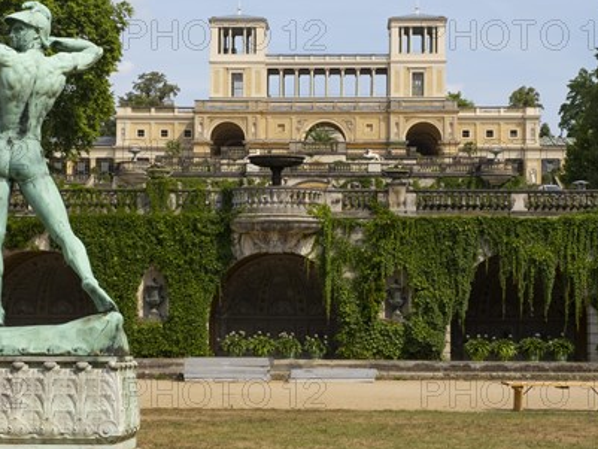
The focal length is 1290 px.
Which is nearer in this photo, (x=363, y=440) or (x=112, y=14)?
(x=363, y=440)

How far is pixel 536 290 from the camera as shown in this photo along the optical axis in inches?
1348

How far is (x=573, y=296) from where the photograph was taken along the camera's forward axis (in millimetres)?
32343

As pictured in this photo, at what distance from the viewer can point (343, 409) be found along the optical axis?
20.4m

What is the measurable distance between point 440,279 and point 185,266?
20.9ft

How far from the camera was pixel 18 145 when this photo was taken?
13109 millimetres

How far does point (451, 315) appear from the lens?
106 ft

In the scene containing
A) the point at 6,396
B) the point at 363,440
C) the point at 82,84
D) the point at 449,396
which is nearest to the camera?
the point at 6,396

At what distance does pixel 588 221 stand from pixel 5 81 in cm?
2144

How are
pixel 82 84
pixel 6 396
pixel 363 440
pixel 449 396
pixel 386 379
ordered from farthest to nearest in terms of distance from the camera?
pixel 82 84
pixel 386 379
pixel 449 396
pixel 363 440
pixel 6 396

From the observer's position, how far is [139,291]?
32.6m

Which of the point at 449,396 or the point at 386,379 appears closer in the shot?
the point at 449,396

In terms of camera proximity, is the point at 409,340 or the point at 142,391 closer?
the point at 142,391

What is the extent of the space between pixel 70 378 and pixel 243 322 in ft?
72.3

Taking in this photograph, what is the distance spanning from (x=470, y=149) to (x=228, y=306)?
4256 cm

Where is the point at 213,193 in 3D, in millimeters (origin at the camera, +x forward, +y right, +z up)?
(33042, -2175, 801)

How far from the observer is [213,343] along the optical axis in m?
34.2

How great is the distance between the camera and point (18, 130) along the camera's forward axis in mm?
13183

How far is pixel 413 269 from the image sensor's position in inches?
1264

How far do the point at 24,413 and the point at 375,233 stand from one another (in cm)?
2018

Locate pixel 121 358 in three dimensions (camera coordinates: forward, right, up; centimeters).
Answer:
(1301, -179, -135)

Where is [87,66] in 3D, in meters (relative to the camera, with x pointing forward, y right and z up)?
(13.45, -2.21, 1.65)

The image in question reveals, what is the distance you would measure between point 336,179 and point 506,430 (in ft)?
110
